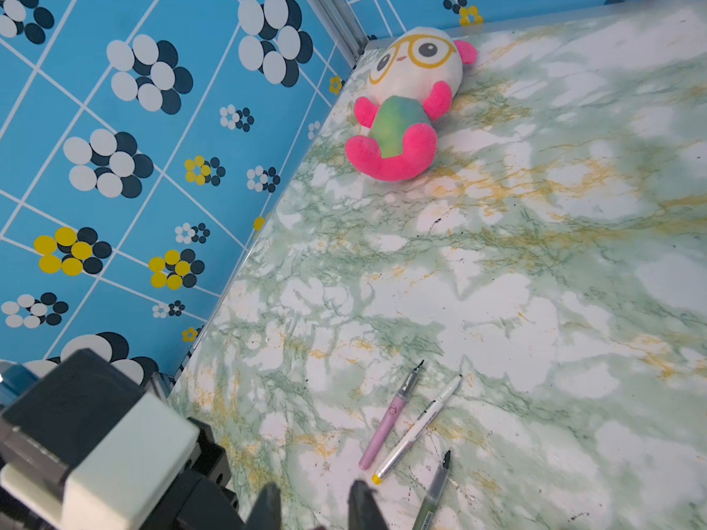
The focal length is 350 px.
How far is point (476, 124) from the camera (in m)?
0.433
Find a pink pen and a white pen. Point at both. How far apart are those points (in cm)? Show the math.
Pink pen: at (401, 397), depth ≈ 36.3 cm
White pen: at (437, 404), depth ≈ 33.9 cm
Gap in the image plane ≈ 2.7 cm
Depth gap = 36.3 − 33.9 = 2.4 cm
Distance = √(gap in the image plane² + depth gap²) = √(2.7² + 2.4²) = 3.6 cm
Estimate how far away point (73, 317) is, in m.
0.598
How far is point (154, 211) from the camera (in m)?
0.608
